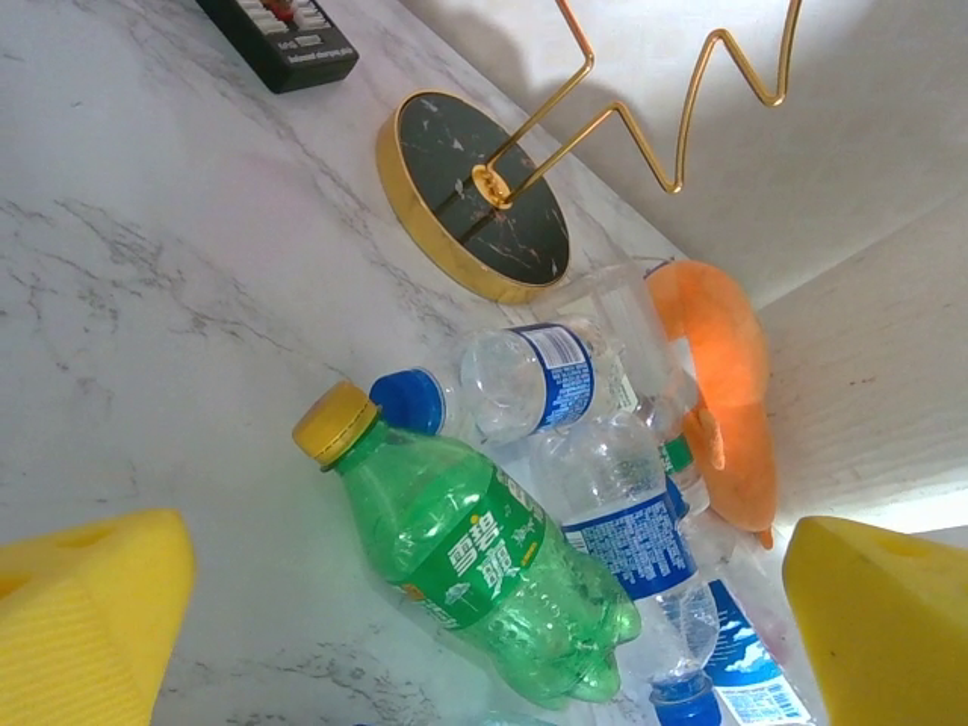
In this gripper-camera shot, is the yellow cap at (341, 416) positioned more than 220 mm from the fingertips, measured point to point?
no

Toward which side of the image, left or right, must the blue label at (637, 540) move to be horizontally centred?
left

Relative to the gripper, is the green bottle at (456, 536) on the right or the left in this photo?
left

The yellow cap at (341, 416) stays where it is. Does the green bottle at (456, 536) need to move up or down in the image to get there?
up

